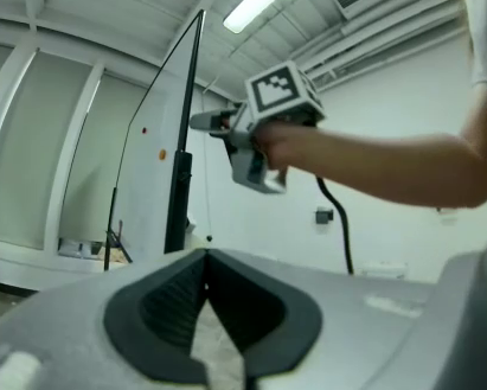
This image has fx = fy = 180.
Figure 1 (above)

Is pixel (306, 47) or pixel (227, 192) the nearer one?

pixel (306, 47)

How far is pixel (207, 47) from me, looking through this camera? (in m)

1.5

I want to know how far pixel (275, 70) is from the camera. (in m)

0.2

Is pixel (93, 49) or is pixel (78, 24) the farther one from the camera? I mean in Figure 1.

pixel (93, 49)

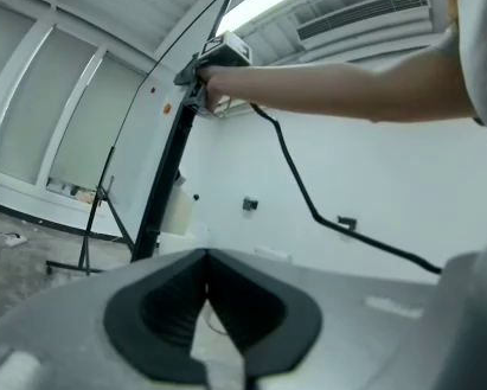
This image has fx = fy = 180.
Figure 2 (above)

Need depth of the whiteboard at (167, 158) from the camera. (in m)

0.3

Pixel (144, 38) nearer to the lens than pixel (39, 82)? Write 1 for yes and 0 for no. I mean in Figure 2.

0

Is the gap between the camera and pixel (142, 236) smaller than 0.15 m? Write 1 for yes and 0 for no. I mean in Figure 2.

0

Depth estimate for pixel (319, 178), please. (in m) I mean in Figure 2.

1.7

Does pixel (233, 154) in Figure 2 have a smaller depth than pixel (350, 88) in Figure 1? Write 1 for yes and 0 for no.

0

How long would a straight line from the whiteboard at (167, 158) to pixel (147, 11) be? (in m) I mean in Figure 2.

2.2

